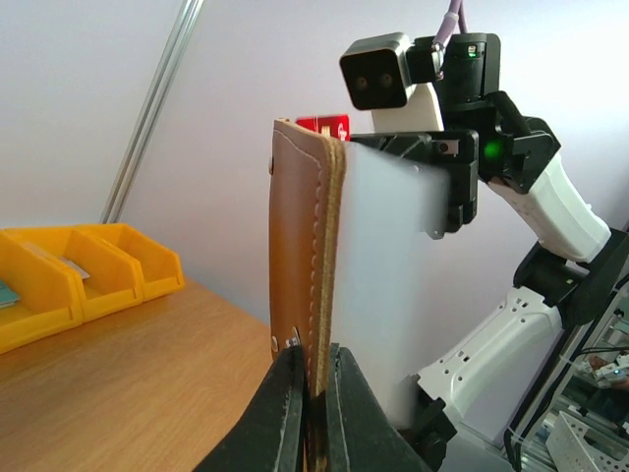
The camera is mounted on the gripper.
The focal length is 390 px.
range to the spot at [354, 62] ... 25cm
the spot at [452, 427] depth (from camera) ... 46cm
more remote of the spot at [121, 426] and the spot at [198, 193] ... the spot at [198, 193]
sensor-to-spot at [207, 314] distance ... 75cm
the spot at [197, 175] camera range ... 89cm
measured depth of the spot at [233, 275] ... 87cm
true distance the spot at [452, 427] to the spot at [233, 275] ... 56cm
